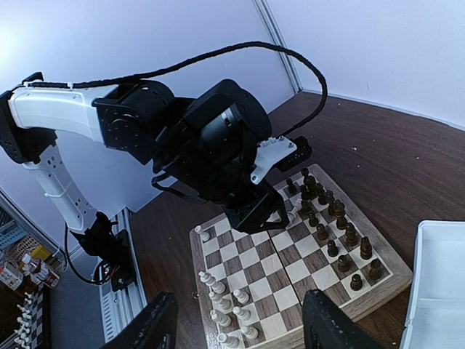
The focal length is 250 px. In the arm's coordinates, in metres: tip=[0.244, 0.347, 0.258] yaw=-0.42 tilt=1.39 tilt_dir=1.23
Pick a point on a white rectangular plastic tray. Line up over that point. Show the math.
White rectangular plastic tray: pixel (434, 254)
Where the gripper would land: below the picture
Offset right in the picture ≈ 0.185 m
Offset up in the picture ≈ 0.094 m
Picture right, in the arm's axes = (cos(yaw), sin(yaw)) = (cos(-0.42), sin(-0.42)) = (0.913, -0.408)
Picture up, in the arm's axes = (-sin(yaw), cos(yaw)) = (0.408, 0.913)
Move = offset right · picture right + offset up · picture up = 0.185 · (0.913, -0.408) + 0.094 · (0.408, 0.913) = (0.207, 0.010) m
New position = tip + move = (0.244, 0.347) + (0.207, 0.010) = (0.451, 0.357) m
Distance to move = √(0.207² + 0.010²) = 0.207 m
Already lined up (within 0.02 m)? 0.207 ≥ 0.02, so no
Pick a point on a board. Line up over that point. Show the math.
Board: pixel (273, 265)
Where the gripper would land: below the picture
Offset right in the picture ≈ -0.042 m
Offset up in the picture ≈ 0.161 m
Picture right, in the arm's axes = (cos(yaw), sin(yaw)) = (cos(-0.42), sin(-0.42)) = (0.913, -0.408)
Picture up, in the arm's axes = (-sin(yaw), cos(yaw)) = (0.408, 0.913)
Move = offset right · picture right + offset up · picture up = -0.042 · (0.913, -0.408) + 0.161 · (0.408, 0.913) = (0.027, 0.164) m
New position = tip + move = (0.244, 0.347) + (0.027, 0.164) = (0.271, 0.511) m
Distance to move = √(0.027² + 0.164²) = 0.166 m
Already lined up (within 0.02 m)? 0.166 ≥ 0.02, so no
